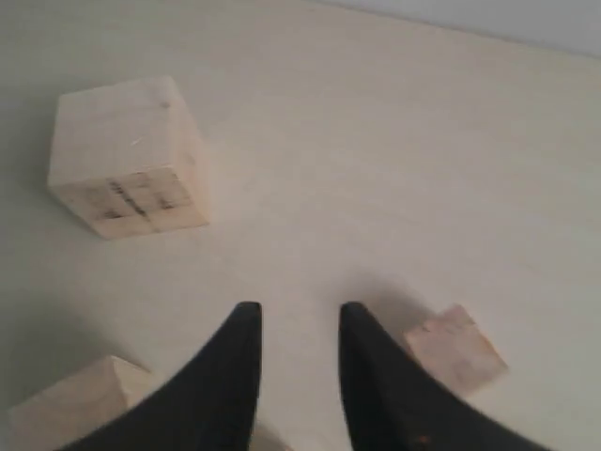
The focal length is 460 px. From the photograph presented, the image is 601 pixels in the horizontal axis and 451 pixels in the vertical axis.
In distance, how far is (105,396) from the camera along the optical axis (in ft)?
0.780

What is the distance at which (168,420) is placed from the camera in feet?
0.223

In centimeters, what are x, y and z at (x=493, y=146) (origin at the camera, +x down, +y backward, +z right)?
(-4.7, -35.8, 14.9)

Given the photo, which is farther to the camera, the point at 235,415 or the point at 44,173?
the point at 44,173

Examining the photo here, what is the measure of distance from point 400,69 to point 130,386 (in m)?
0.322

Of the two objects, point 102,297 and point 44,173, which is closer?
point 102,297

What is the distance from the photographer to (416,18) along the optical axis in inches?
17.16

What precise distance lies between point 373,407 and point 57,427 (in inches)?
8.23

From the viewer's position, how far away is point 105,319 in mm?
316

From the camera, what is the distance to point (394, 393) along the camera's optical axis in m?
0.077

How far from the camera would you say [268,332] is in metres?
0.300

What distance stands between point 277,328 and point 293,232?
0.070 m

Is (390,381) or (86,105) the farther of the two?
(86,105)

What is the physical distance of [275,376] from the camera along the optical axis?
28.7 cm

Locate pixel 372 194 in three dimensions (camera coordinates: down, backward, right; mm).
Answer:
(-10, -347, 55)

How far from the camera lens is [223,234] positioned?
1.112 ft

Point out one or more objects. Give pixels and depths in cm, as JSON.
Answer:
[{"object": "largest cube", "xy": [128, 155], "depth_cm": 28.9}, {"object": "smallest", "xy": [455, 349], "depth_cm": 24.7}]

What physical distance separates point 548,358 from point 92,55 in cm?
46.0
